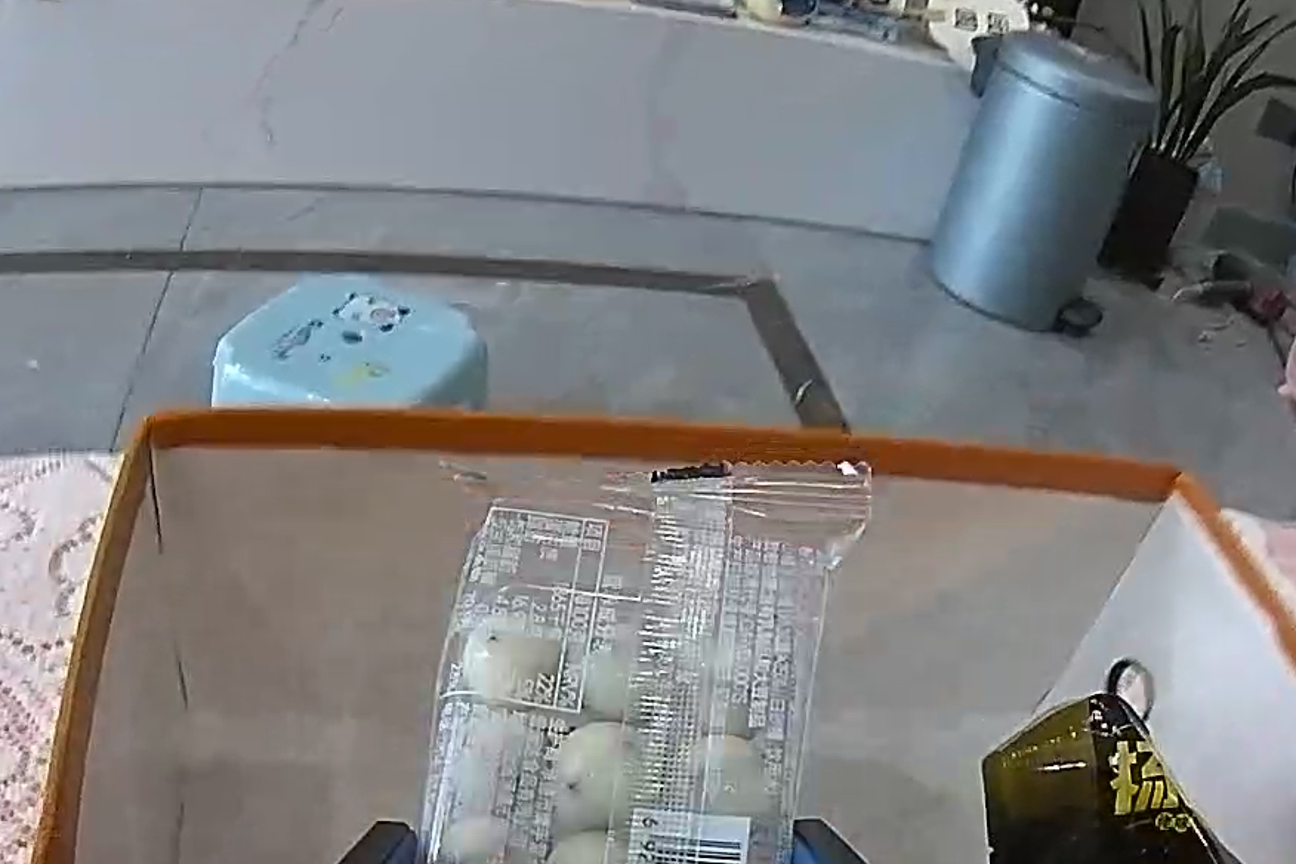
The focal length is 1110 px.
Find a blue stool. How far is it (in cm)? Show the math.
Position in the image: (329, 341)
Edge pixels: (221, 341), (483, 344)
Span in the image = √((483 - 221)² + (344 - 341)²) = 262 px
Real span ≈ 22.8 cm
Depth = focal length · real span / span in the image = 1110 · 22.8 / 262 = 96.6 cm
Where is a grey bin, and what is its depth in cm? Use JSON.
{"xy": [1061, 126], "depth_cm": 129.8}
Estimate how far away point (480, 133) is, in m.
1.413
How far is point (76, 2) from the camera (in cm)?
116.7
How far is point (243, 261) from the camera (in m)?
1.274
